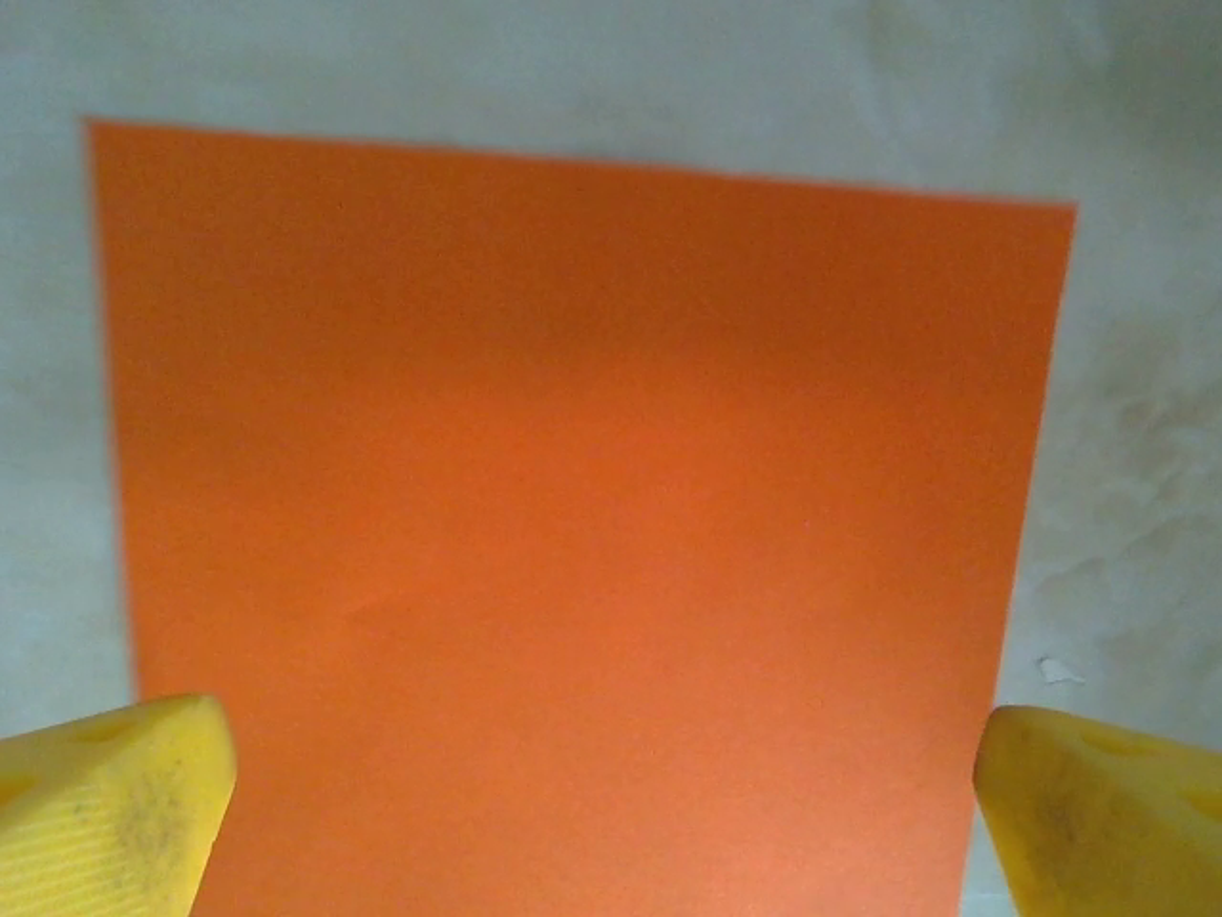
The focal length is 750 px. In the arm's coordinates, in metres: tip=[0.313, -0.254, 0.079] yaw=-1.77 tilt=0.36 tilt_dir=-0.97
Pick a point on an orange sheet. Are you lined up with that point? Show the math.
Orange sheet: pixel (575, 501)
Going straight down, the gripper lands at: (524, 571)
Offset right in the picture ≈ 0.010 m
Offset up in the picture ≈ 0.014 m
Picture right, in the arm's axes = (cos(yaw), sin(yaw)) = (cos(-1.77), sin(-1.77)) = (-0.198, -0.980)
Picture up, in the arm's axes = (-sin(yaw), cos(yaw)) = (0.980, -0.198)
Move = offset right × picture right + offset up × picture up = 0.010 × (-0.198, -0.980) + 0.014 × (0.980, -0.198) = (0.012, -0.013) m
Target = tip + move = (0.313, -0.254) + (0.012, -0.013) = (0.325, -0.267) m
Distance to move = √(0.012² + (-0.013)²) = 0.018 m
Lined up (within 0.02 m)? 0.018 < 0.02, so yes
